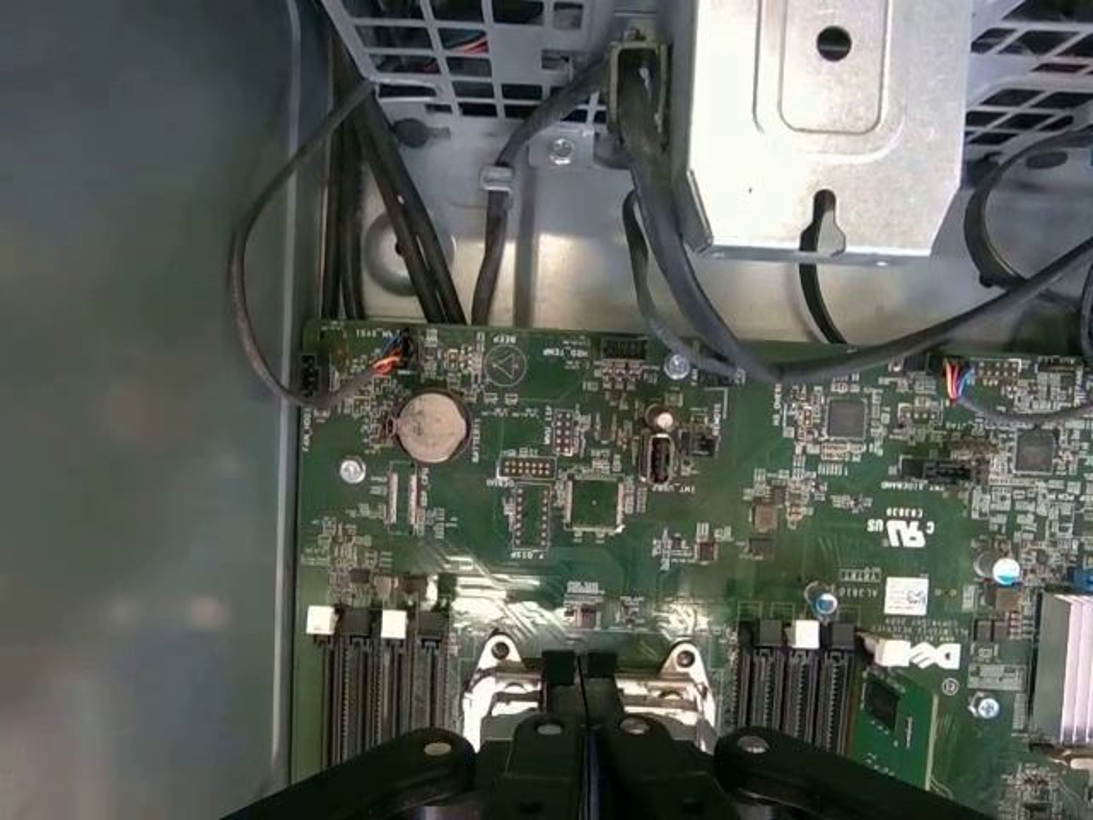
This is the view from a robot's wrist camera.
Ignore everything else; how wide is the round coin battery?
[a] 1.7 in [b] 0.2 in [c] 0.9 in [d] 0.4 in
c
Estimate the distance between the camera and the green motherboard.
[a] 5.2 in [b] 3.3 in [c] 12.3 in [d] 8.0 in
d
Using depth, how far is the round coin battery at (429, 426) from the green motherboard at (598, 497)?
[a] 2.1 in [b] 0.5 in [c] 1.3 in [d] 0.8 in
a
